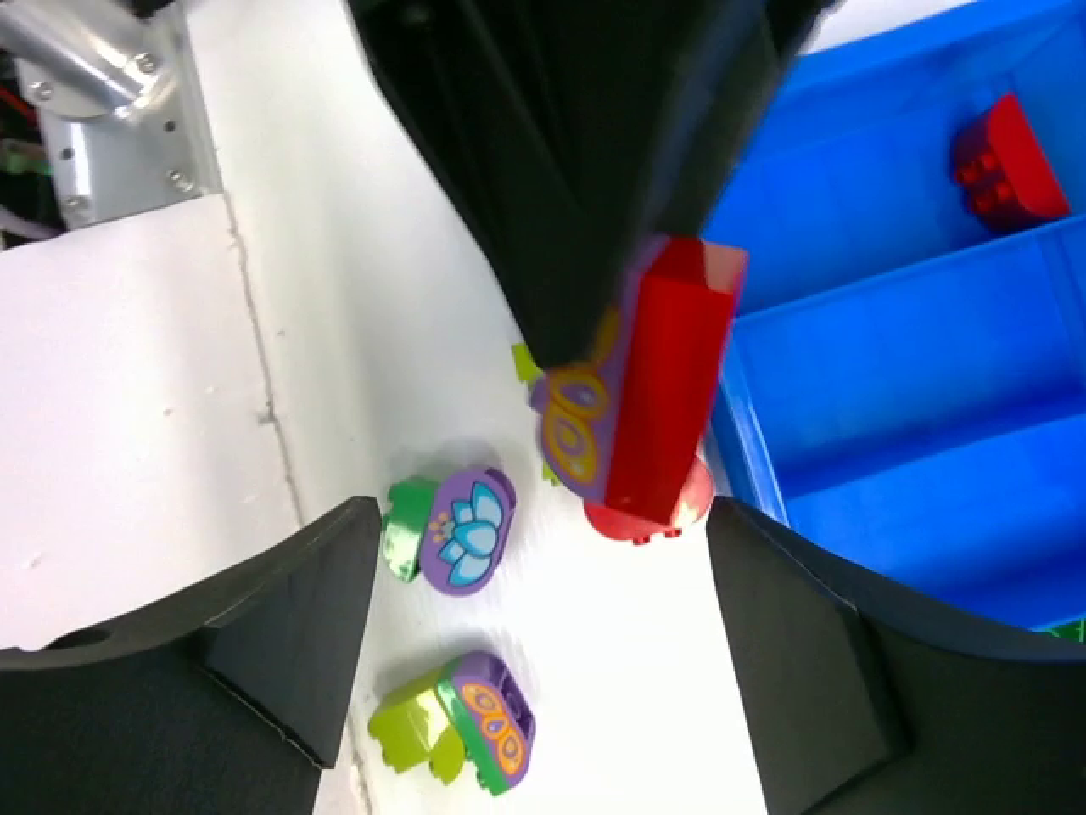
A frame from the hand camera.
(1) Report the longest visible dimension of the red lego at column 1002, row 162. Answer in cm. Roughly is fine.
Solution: 6 centimeters.
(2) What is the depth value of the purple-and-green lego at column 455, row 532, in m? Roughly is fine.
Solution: 0.33 meters, roughly.
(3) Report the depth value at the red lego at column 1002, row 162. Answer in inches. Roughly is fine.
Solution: Its depth is about 12 inches.
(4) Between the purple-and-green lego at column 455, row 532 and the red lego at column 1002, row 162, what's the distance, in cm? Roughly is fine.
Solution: 31 centimeters or so.
